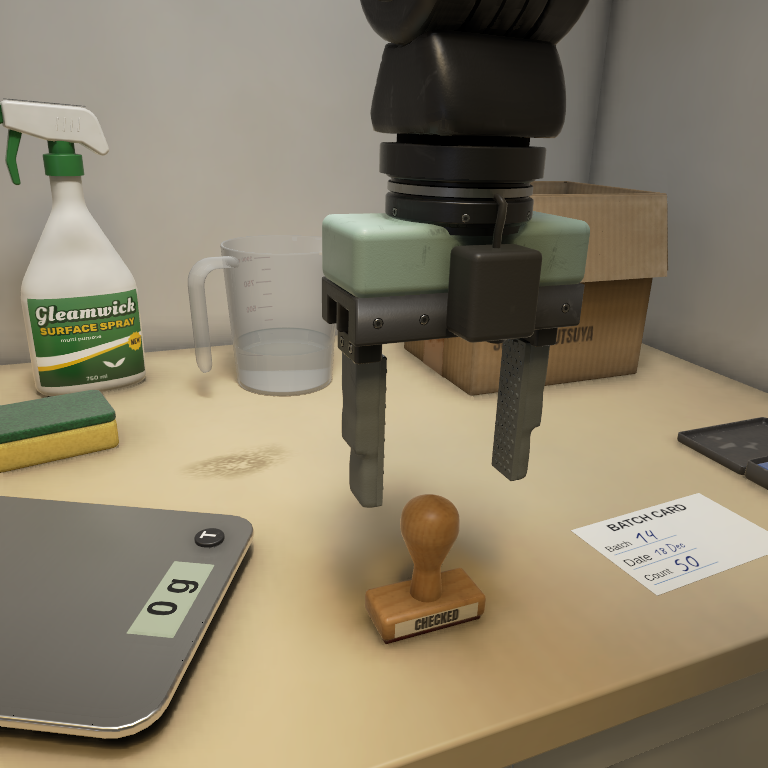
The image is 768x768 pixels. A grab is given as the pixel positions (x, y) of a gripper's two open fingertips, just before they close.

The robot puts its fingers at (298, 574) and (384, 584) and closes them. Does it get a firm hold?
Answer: No

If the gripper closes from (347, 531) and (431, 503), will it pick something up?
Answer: No

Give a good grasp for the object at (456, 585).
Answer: [[386, 546], [468, 554]]

